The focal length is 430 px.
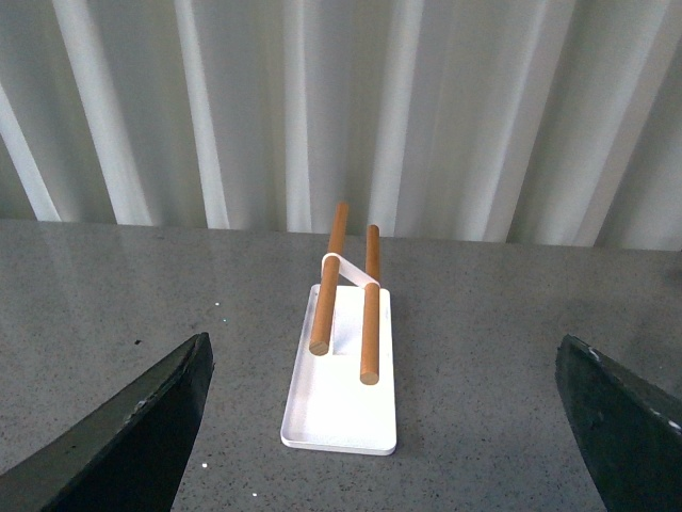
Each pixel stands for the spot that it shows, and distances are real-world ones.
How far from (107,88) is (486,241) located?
0.641 metres

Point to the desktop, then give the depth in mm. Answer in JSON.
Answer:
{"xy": [512, 352], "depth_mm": 502}

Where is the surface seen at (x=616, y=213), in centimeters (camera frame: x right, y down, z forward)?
(48.2, -8.5, 73.7)

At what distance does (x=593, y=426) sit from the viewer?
0.284ft

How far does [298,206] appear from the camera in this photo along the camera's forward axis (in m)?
0.721

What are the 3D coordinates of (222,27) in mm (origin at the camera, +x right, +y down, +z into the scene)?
(-159, -315, 564)

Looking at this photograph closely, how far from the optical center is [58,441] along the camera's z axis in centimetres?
6.5

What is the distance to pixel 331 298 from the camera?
353mm

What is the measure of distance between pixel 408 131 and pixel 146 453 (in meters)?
0.618

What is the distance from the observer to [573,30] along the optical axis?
57.2 cm

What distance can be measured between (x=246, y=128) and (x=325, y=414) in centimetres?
45.3

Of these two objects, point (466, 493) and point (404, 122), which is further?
point (404, 122)

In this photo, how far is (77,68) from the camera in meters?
0.592

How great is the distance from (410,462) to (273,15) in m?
0.567

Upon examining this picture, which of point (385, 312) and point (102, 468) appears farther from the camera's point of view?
point (385, 312)

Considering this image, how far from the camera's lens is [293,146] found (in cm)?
65.8

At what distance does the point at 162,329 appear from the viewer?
1.688 ft

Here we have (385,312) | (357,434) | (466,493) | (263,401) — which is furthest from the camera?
(385,312)
